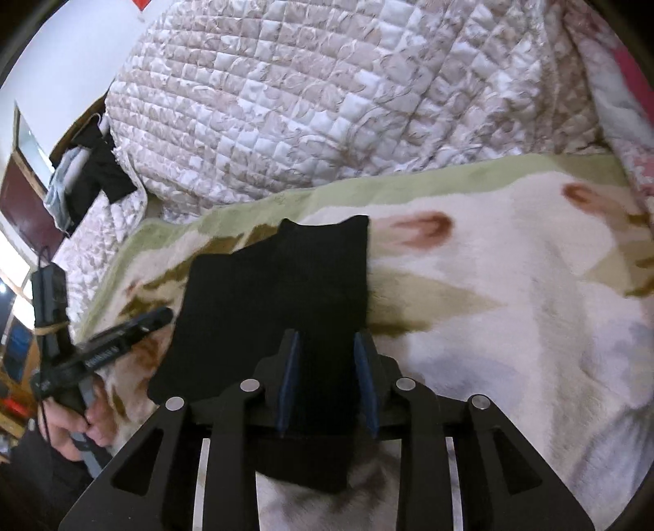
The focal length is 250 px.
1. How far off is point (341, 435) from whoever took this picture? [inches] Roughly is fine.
5
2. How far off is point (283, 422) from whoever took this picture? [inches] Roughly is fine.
3
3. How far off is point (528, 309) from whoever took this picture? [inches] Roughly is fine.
5
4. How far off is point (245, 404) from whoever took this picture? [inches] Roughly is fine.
3
